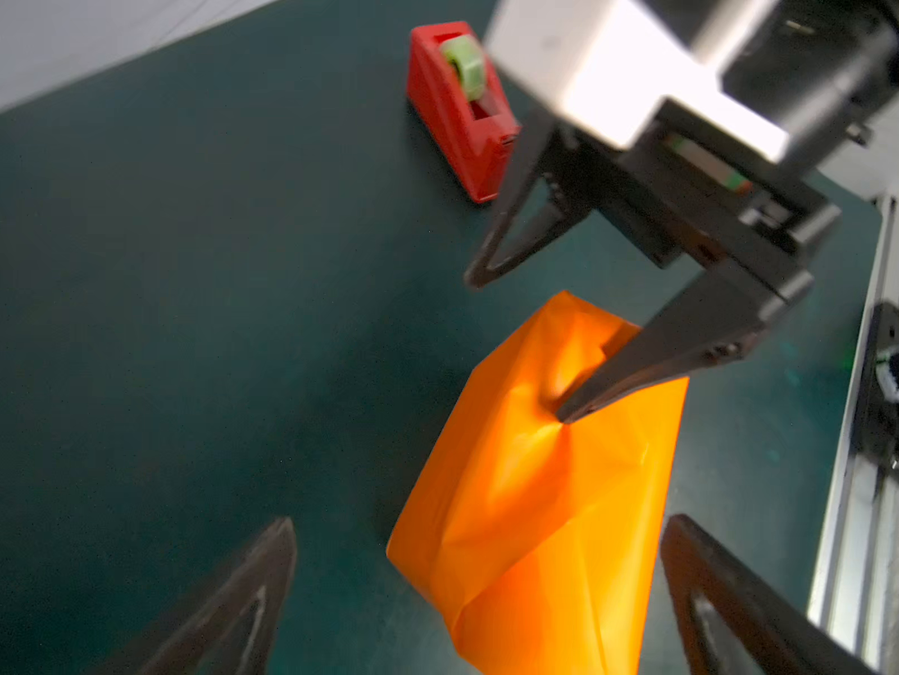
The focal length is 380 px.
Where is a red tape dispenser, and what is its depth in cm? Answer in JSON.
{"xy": [461, 111], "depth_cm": 32.8}
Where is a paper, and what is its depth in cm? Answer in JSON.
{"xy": [539, 496], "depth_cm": 13.8}
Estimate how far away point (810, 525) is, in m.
0.317
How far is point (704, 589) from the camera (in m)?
0.080
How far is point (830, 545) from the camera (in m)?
0.313
